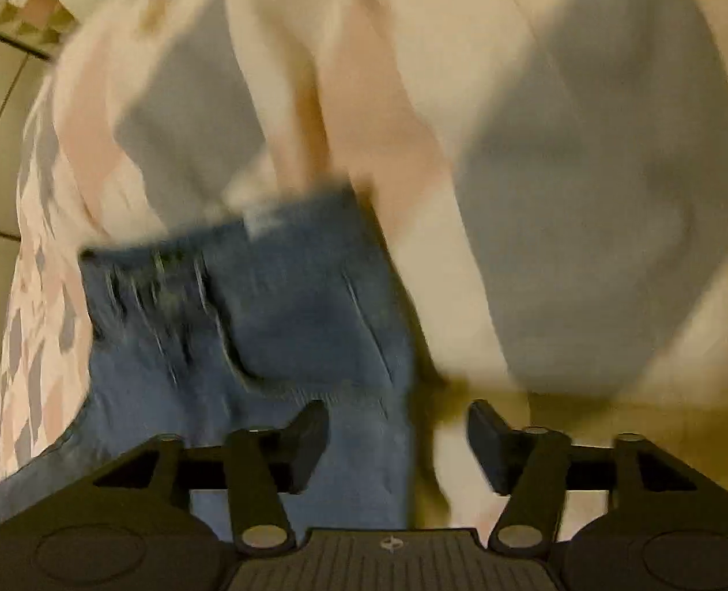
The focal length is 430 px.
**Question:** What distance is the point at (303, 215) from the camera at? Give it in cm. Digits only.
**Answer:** 20.5

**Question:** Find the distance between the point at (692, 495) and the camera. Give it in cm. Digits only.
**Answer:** 5.3

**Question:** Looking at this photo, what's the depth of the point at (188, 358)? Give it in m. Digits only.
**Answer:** 0.271

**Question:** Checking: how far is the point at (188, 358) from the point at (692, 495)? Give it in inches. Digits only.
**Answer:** 11.0

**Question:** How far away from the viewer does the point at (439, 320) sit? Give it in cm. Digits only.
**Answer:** 17.8

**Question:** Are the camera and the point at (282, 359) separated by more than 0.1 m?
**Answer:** yep

